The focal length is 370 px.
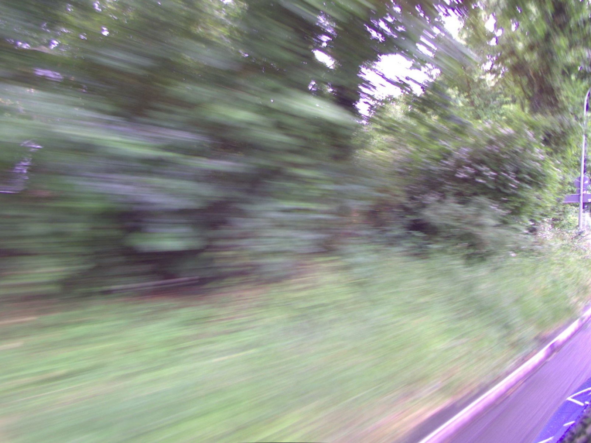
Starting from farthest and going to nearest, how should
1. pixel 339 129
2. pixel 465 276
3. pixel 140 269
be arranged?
pixel 465 276 > pixel 140 269 > pixel 339 129

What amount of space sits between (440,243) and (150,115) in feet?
18.4

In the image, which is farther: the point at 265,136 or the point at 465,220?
the point at 465,220

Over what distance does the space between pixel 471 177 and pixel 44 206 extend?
28.0 ft

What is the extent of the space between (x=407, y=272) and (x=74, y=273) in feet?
15.5

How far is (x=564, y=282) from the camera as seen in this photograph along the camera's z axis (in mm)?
7407

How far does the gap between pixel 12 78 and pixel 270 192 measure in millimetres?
2241

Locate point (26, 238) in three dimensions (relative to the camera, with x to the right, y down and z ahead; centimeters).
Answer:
(-246, 15, 327)

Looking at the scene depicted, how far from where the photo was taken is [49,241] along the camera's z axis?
10.4ft

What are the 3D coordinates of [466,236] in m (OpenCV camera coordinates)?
(3.35, 0.29, 7.32)

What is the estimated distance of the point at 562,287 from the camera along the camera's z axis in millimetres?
6998

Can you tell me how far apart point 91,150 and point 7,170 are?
3.22 feet

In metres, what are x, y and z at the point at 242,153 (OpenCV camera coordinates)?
(-0.56, -0.70, 3.85)

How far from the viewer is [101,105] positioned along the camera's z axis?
366 cm

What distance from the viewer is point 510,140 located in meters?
7.91

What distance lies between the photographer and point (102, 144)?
3116 millimetres

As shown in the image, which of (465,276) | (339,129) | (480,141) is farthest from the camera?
(480,141)

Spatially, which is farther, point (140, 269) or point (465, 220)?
point (465, 220)

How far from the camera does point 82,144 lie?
124 inches

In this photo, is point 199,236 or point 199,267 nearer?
point 199,236

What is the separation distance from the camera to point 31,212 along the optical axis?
120 inches

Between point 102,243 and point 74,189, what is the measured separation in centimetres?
87

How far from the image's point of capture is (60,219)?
11.5 ft
